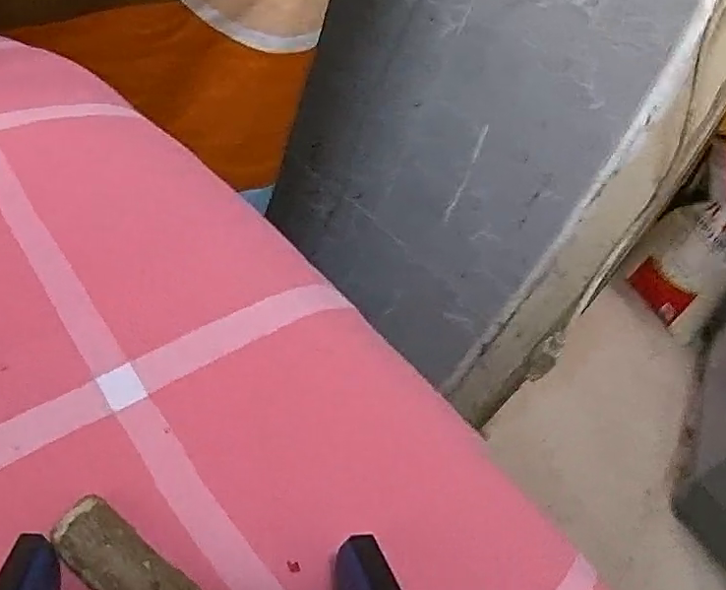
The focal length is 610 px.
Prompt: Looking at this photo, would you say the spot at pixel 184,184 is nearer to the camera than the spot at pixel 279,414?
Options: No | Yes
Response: No

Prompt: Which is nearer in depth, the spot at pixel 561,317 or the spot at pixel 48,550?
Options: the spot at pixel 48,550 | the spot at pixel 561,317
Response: the spot at pixel 48,550

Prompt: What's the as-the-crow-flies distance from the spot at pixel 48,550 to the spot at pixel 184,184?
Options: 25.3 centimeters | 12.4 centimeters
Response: 12.4 centimeters

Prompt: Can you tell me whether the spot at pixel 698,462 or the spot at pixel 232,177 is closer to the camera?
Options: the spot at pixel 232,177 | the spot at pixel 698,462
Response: the spot at pixel 232,177

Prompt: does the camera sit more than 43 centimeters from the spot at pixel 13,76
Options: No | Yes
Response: No

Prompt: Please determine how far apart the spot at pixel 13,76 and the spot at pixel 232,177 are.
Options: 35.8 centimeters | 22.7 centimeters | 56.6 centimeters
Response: 22.7 centimeters

